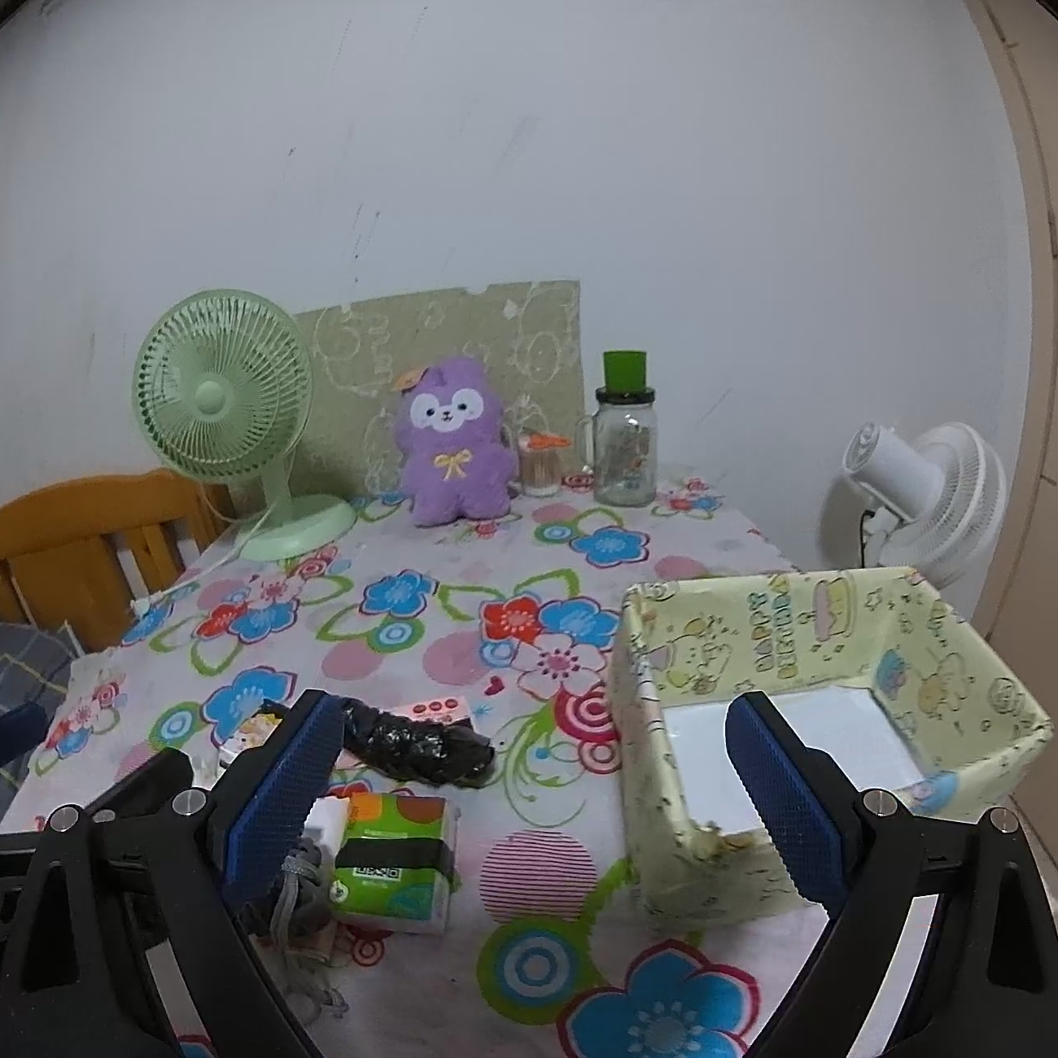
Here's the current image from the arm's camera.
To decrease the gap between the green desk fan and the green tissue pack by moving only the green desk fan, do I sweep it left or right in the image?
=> right
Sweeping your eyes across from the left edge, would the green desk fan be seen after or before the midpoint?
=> before
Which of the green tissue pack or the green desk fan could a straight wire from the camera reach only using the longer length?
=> the green desk fan
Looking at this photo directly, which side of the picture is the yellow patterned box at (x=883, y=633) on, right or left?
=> right
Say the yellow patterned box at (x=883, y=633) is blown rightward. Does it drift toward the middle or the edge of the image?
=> the edge
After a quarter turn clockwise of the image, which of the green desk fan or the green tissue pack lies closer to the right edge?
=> the green desk fan
